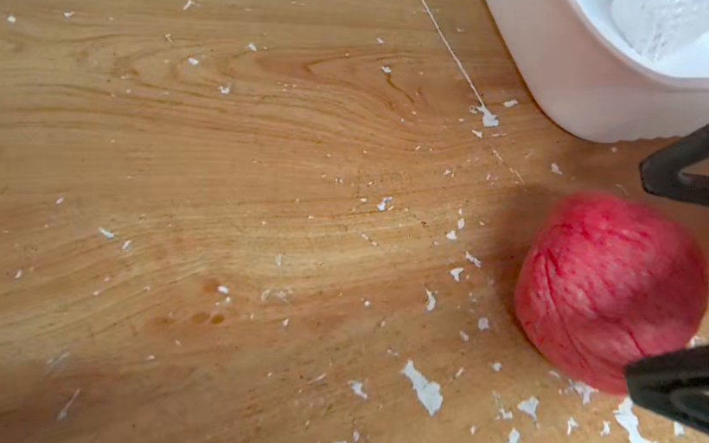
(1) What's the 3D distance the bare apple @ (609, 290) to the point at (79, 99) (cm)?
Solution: 20.8 cm
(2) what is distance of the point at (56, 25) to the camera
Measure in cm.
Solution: 25.1 cm
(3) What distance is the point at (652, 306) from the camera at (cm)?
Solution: 20.0 cm
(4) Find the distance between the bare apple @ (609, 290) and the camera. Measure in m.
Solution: 0.204 m
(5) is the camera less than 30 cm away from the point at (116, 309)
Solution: yes
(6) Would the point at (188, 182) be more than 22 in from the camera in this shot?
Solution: no
